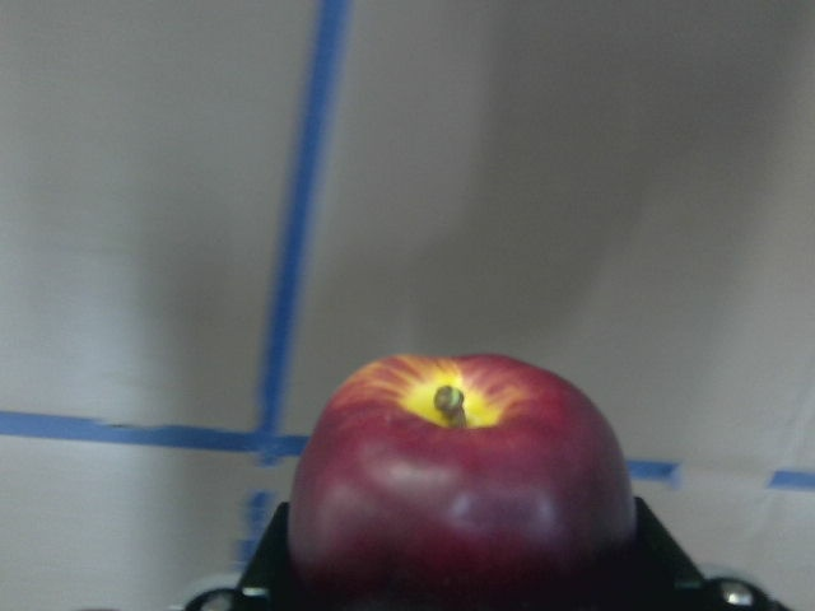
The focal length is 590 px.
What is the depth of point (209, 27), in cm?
19.6
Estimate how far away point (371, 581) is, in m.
0.122
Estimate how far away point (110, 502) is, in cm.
24.5
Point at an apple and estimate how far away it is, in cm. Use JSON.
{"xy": [462, 483], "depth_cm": 12.3}
